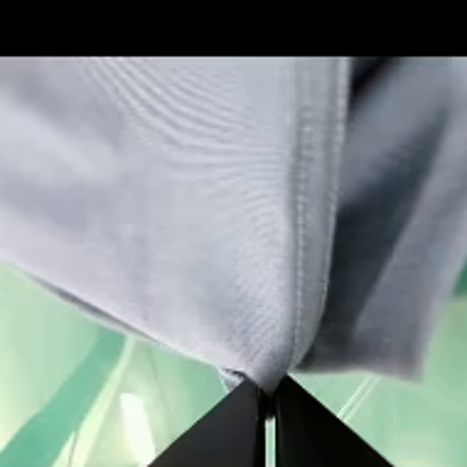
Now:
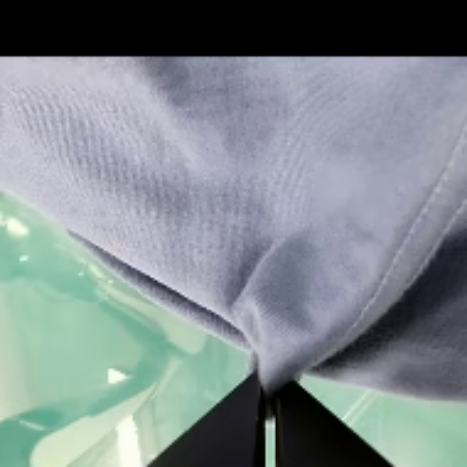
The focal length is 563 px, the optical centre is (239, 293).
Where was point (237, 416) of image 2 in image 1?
on the gripper
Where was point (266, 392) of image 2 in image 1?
on the gripper
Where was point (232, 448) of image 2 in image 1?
on the gripper
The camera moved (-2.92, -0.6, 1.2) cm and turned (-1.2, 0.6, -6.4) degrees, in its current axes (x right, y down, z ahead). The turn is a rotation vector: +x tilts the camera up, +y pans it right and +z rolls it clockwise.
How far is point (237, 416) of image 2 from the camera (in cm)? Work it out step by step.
Match in image 1: it moves with the camera, so can't triangulate
Estimated depth ~ 12.6 cm
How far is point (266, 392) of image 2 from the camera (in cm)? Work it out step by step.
Match in image 1: it moves with the camera, so can't triangulate
Estimated depth ~ 14.2 cm
